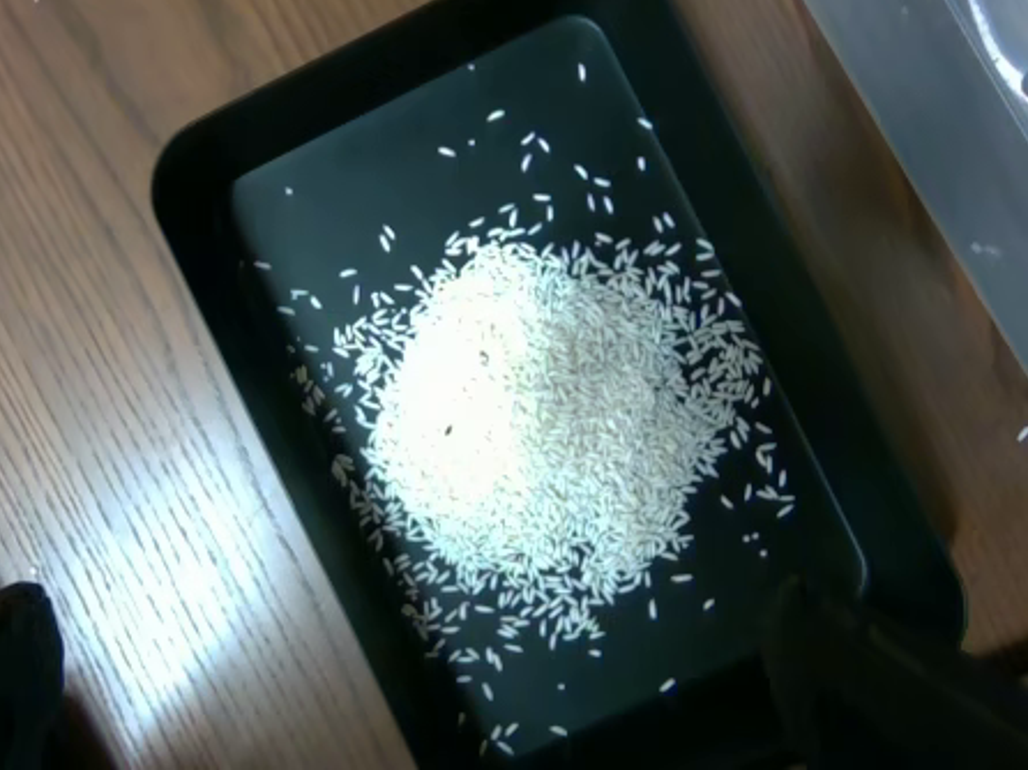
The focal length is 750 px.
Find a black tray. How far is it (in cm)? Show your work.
Location: (305, 167)
Endpoints: (304, 524), (806, 277)
Apparent span = √((806 - 304)² + (524 - 277)²) = 559 px
Real span ≈ 19.5 cm
Depth = focal length × real span / apparent span = 750 × 19.5 / 559 = 26.2 cm
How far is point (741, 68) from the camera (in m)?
0.281
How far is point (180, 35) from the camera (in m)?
0.293
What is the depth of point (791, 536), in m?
0.278
